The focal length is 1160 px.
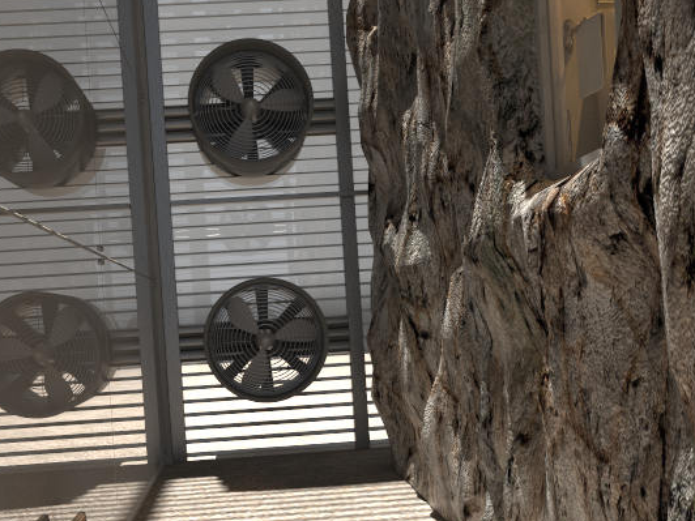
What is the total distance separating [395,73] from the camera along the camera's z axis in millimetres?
11750

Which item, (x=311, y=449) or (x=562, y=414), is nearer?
(x=562, y=414)

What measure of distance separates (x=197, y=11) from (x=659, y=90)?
41.7 feet

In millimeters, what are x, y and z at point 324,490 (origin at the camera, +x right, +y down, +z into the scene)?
(-249, 2503, 12476)

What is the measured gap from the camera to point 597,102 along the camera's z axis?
6.77 metres

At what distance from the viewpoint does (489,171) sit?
283 inches

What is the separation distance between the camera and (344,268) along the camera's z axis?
1634 cm

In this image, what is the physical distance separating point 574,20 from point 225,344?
9817 mm

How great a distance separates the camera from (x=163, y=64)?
53.5ft

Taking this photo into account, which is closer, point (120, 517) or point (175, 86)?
point (120, 517)

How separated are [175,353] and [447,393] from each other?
7.16 meters

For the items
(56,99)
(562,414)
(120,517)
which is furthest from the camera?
(120,517)

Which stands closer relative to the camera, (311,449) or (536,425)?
(536,425)

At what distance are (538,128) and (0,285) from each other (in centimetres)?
317

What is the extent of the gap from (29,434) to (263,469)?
8.69 metres

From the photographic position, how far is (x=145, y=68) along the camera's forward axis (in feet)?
52.6

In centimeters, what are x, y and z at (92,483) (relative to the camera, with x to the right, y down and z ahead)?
(-186, 162, 831)

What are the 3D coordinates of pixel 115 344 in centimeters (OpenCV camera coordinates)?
(-211, 76, 1050)

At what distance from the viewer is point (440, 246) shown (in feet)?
32.3

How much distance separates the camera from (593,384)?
5.46 m

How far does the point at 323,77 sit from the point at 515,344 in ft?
31.4

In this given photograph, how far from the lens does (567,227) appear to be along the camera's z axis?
18.2 feet

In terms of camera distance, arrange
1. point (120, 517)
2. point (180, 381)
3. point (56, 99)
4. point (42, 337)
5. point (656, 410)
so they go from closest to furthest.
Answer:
1. point (656, 410)
2. point (42, 337)
3. point (56, 99)
4. point (120, 517)
5. point (180, 381)
